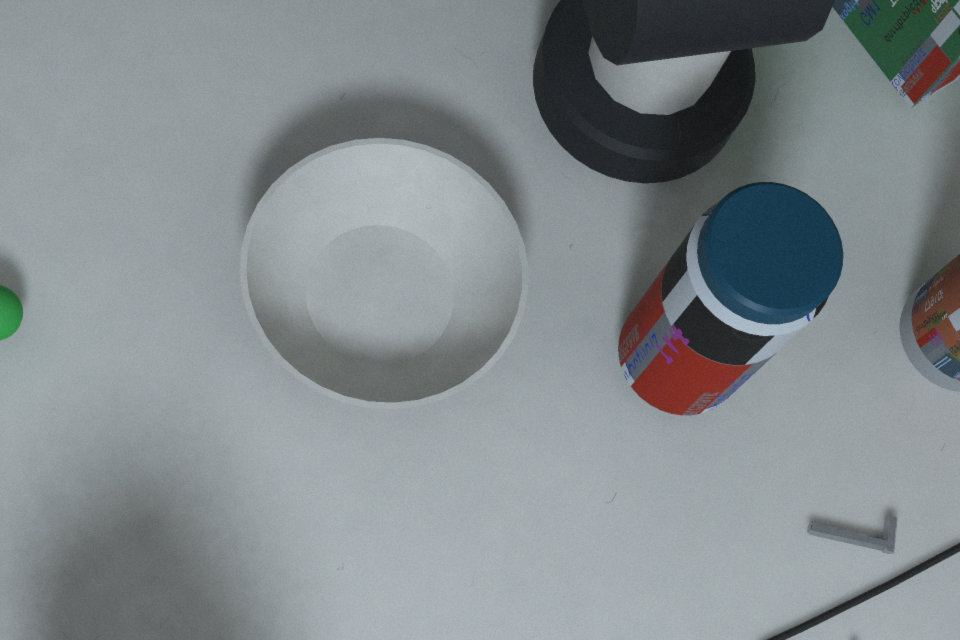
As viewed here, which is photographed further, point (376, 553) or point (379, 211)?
point (379, 211)

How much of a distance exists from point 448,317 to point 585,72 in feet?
0.455

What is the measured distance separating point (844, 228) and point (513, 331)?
0.648 ft

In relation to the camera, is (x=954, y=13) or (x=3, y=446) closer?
(x=3, y=446)

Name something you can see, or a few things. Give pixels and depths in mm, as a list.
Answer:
- bowl (384, 273): 732 mm
- jar (730, 297): 599 mm

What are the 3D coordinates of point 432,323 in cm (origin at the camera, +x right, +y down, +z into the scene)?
(-2.3, 0.2, 72.7)

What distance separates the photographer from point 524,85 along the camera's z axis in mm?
780

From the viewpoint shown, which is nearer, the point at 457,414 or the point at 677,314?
the point at 677,314

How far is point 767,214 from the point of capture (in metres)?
0.609

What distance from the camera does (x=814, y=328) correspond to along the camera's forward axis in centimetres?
76.0

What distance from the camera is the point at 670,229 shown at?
0.766 metres

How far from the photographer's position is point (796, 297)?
599 millimetres

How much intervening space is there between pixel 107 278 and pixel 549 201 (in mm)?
218

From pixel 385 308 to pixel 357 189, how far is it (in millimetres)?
59

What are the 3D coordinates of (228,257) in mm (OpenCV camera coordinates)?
(-120, -30, 728)

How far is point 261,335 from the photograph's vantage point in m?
0.679

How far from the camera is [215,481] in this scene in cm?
69.2

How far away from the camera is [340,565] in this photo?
68.8 centimetres
